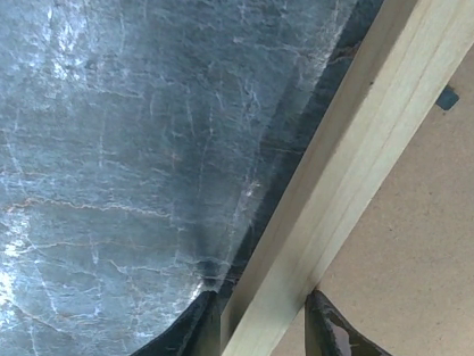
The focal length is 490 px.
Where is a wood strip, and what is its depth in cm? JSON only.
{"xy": [441, 0], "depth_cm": 9.2}
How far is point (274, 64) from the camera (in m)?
0.11
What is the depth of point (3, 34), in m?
0.10
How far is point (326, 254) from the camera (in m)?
0.13
